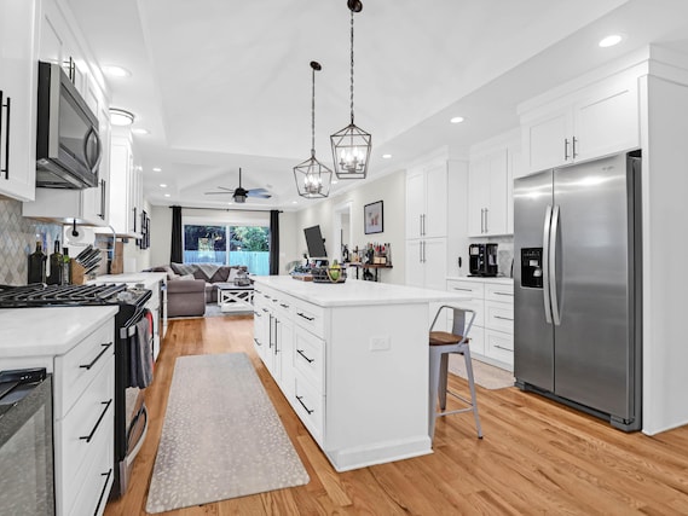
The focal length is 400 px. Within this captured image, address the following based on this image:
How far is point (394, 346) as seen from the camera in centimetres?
224

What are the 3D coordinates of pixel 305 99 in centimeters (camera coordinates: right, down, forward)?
(-45, -183, 466)

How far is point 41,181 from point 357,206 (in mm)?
5750

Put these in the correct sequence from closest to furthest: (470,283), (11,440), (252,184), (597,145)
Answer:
(11,440) < (597,145) < (470,283) < (252,184)

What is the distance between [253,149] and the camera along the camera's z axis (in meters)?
5.45

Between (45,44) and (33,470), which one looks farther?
(45,44)

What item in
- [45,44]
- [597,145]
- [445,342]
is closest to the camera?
[45,44]

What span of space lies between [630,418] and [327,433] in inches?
79.6

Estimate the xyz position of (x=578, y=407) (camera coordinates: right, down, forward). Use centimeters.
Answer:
(172, 110, 305)

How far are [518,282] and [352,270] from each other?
433 cm

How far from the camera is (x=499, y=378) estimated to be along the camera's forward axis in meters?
3.79

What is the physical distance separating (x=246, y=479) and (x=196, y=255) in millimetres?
9932

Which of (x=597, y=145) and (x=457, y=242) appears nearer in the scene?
(x=597, y=145)

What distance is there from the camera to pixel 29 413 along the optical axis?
90cm

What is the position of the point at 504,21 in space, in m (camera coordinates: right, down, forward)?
(1.15, -1.70, 2.95)

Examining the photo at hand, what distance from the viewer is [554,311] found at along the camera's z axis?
124 inches

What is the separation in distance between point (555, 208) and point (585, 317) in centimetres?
83

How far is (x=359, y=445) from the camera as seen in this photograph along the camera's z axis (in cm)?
217

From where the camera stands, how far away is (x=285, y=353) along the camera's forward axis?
9.59 feet

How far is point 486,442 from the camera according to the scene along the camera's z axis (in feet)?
8.06

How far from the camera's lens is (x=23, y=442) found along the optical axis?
88 centimetres

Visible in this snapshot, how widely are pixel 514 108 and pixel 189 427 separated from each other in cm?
368

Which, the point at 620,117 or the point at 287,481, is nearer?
the point at 287,481
